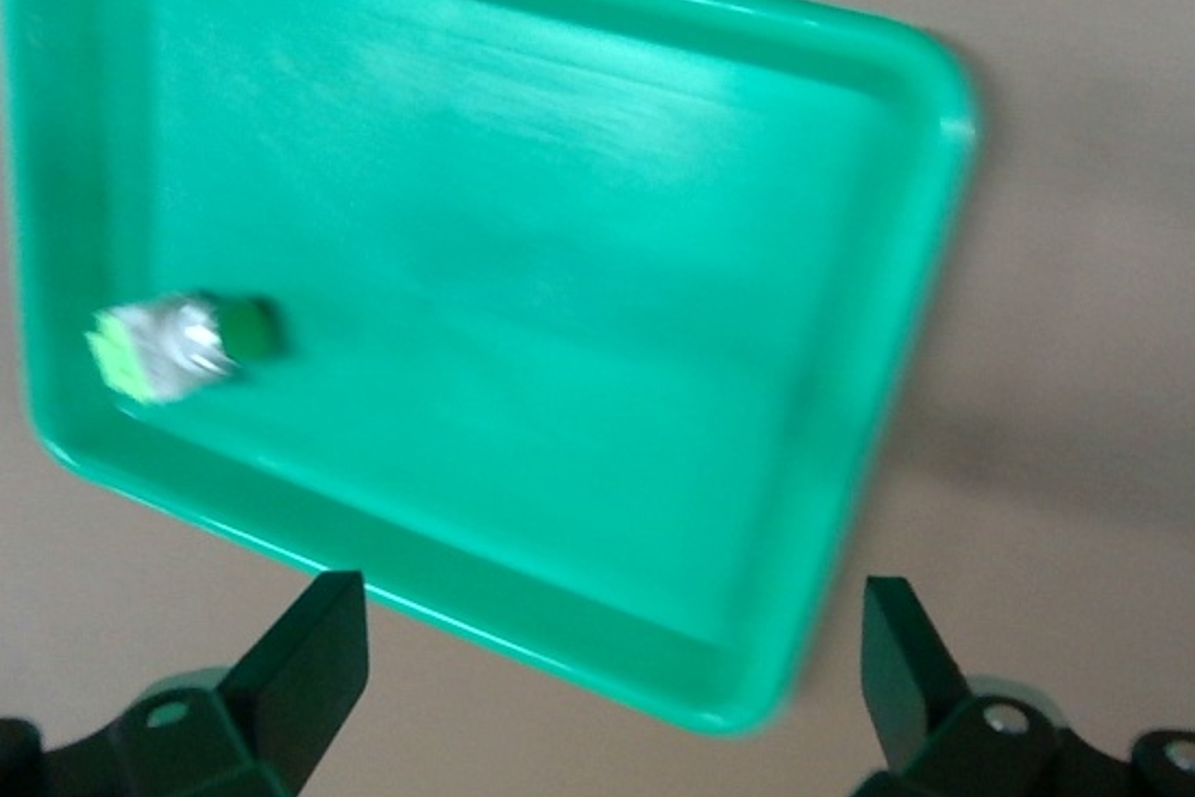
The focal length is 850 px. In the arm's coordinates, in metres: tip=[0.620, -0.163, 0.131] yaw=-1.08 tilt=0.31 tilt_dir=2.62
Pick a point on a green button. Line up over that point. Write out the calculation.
Green button: at (173, 347)
Going straight down, the gripper lands at: (743, 391)
Offset right in the image ≈ -0.218 m
Offset up in the image ≈ 0.009 m
Image right, in the arm's axes = (cos(yaw), sin(yaw)) = (cos(-1.08), sin(-1.08)) = (0.471, -0.882)
Image up, in the arm's axes = (-sin(yaw), cos(yaw)) = (0.882, 0.471)
Move = offset right × image right + offset up × image up = -0.218 × (0.471, -0.882) + 0.009 × (0.882, 0.471) = (-0.095, 0.197) m
Goal = tip + move = (0.620, -0.163) + (-0.095, 0.197) = (0.525, 0.034) m
Length of the move = √((-0.095)² + 0.197²) = 0.219 m
Lined up already (within 0.02 m)? 0.219 ≥ 0.02, so no
